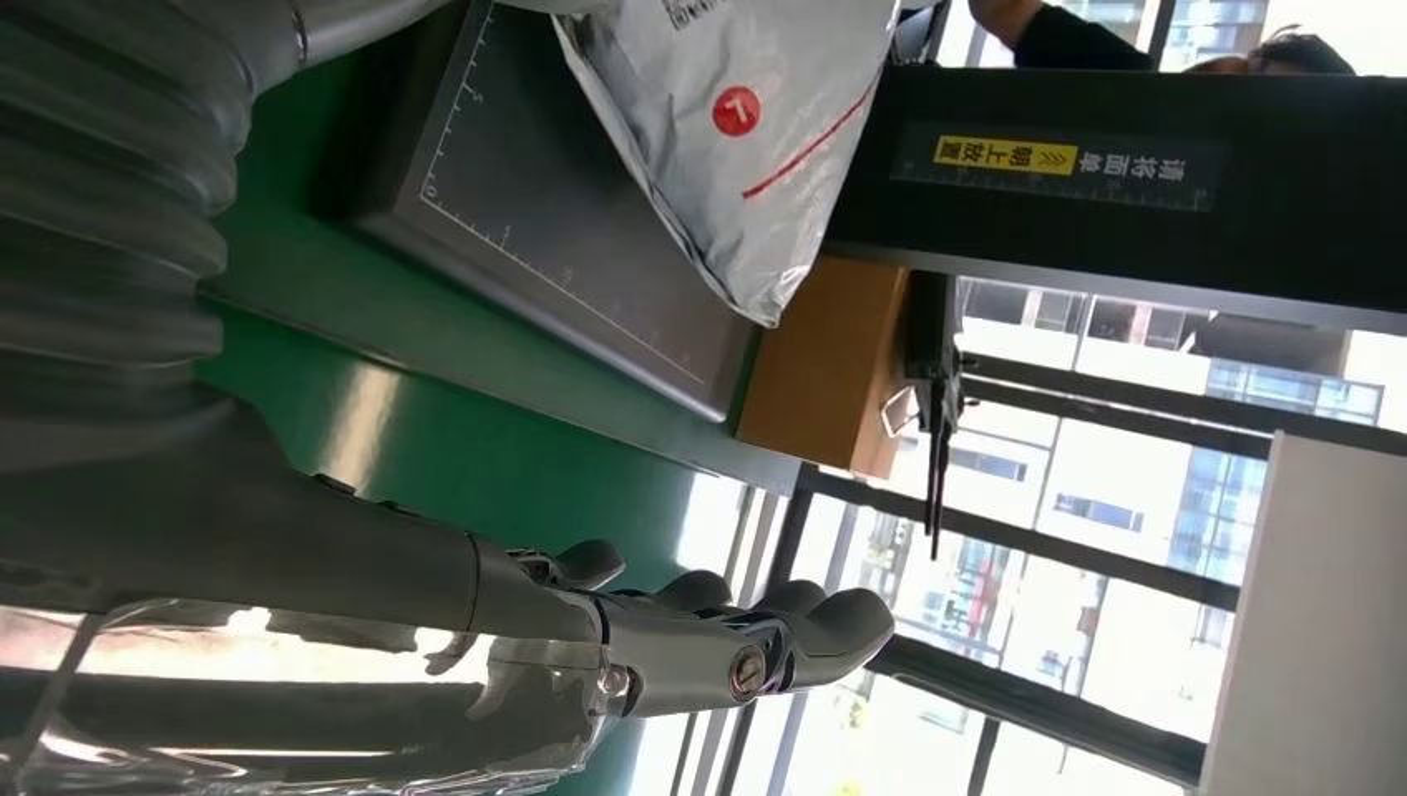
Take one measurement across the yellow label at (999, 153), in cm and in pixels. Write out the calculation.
Physical size ~ 9.3 cm
Edges: (938, 148), (1075, 161)
Size in pixels = sqrt((1075 - 938)**2 + (161 - 148)**2) = 138 px
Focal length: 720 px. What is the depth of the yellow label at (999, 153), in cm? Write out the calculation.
Depth = focal length * physical size / size in pixels = 720 * 9.3 / 138 = 48.5 cm
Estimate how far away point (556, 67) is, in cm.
32.7
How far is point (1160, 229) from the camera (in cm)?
45.9
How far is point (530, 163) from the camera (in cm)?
32.8
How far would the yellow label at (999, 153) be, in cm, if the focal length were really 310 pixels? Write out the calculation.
Depth = focal length * physical size / size in pixels = 310 * 9.3 / 138 = 20.9 cm
